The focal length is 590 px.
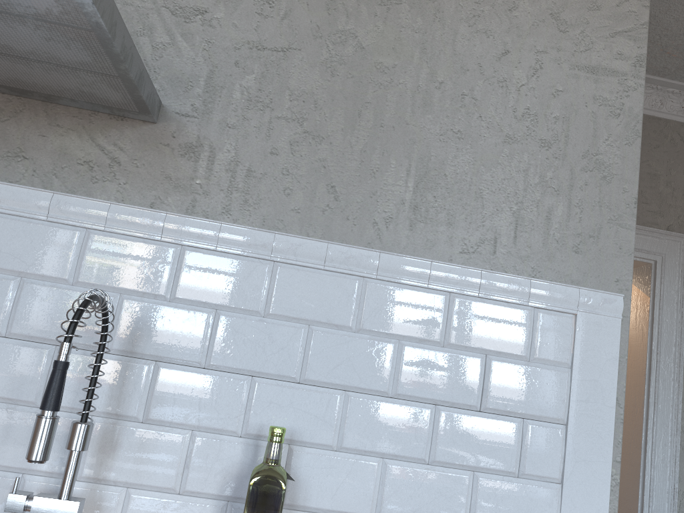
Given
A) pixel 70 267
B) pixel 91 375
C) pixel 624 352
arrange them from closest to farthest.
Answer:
pixel 91 375 < pixel 70 267 < pixel 624 352

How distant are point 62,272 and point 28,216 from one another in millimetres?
135

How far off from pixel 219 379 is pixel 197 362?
5 cm

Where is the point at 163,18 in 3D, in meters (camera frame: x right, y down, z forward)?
(-0.46, -0.54, 1.34)

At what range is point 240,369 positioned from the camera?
3.88ft

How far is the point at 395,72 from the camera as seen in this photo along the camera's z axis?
1.39m

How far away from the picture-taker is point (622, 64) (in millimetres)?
1482

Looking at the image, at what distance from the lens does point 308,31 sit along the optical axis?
1.38 m

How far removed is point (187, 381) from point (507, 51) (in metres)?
1.06

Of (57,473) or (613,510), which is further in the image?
(613,510)

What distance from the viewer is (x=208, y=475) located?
1.14 metres

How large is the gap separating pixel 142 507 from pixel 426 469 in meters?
0.55

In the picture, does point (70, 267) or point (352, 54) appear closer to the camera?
point (70, 267)

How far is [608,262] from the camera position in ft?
4.52

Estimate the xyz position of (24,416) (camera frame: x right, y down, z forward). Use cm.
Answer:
(-65, 30, 111)

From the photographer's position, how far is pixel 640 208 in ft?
11.9

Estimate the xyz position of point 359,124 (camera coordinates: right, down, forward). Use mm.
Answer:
(-18, -303, 1359)

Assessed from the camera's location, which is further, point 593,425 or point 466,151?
point 466,151

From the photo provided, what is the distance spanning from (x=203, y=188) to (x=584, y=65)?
97 cm

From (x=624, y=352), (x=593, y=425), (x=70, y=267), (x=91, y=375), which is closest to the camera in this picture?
(x=91, y=375)

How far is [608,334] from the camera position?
4.27 feet

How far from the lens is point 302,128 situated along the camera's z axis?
1.34 m

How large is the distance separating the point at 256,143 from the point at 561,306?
764 millimetres
